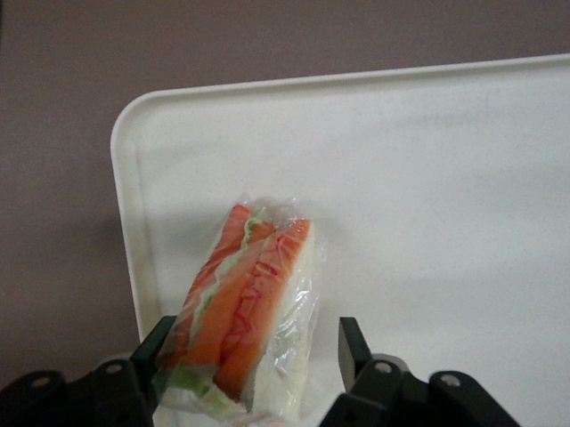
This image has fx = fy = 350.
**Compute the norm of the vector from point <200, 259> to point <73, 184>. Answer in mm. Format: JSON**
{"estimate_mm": 96}

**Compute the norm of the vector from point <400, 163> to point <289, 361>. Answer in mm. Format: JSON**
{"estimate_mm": 137}

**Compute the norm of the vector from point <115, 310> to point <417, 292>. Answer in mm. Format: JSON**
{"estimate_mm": 204}

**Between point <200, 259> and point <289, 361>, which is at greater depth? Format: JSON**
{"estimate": "point <200, 259>"}

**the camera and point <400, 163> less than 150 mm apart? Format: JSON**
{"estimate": false}

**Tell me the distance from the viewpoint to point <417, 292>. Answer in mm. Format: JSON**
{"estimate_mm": 230}

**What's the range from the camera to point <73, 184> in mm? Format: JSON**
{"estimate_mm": 224}

